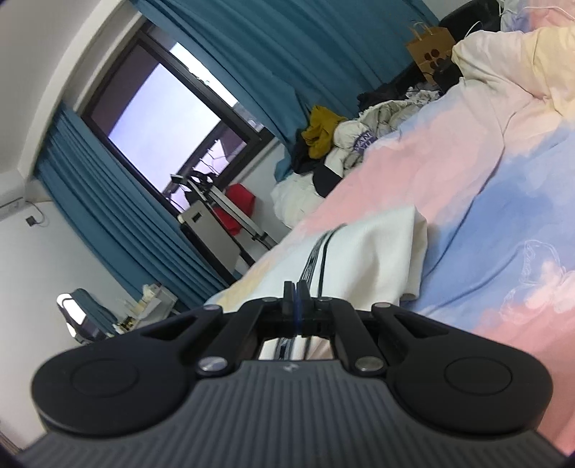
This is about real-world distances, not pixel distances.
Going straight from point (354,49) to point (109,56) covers 1.91 metres.
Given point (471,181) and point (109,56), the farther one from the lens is point (109,56).
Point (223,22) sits 1.38 metres from the camera.
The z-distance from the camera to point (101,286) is 1.84 metres.
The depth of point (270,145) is 1.75 metres.
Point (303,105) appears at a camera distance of 1.59 metres.
